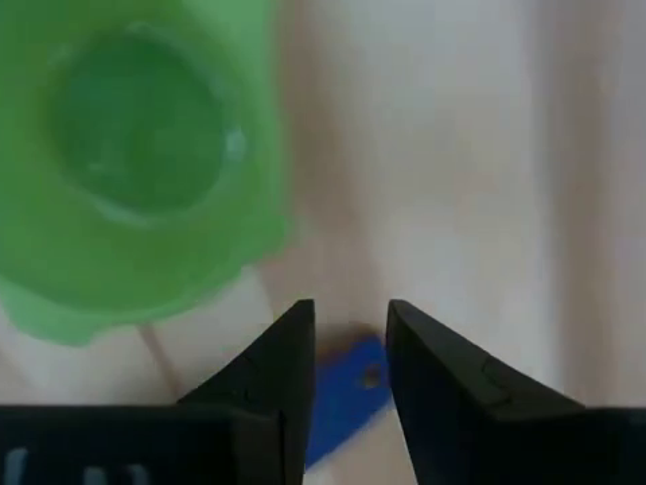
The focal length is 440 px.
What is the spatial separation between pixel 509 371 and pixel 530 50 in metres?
0.09

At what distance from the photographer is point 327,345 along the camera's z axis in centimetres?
14.4

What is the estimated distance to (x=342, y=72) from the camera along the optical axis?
11.5 cm

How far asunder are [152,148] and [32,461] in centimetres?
9.4

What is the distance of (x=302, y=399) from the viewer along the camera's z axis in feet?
0.26

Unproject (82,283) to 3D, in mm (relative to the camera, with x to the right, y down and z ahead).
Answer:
(-54, 9, 96)

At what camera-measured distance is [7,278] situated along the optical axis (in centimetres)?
8.8

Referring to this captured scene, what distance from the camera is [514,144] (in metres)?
0.12

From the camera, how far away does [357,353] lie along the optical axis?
142mm

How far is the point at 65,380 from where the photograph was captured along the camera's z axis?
0.466ft

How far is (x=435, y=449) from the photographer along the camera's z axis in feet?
0.24

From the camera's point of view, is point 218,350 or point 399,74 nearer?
point 399,74

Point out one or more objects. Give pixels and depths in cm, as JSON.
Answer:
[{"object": "green cup", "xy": [92, 150], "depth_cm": 11.2}]

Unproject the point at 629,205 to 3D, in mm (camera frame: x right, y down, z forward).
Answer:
(93, -11, 134)

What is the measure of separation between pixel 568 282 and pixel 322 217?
8.3cm

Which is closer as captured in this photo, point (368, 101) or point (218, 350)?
point (368, 101)
